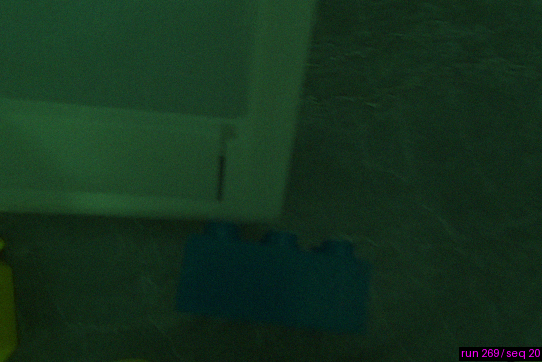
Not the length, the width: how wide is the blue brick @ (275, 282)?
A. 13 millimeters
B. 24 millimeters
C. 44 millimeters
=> B. 24 millimeters
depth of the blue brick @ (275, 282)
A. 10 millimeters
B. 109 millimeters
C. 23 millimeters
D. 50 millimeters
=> B. 109 millimeters
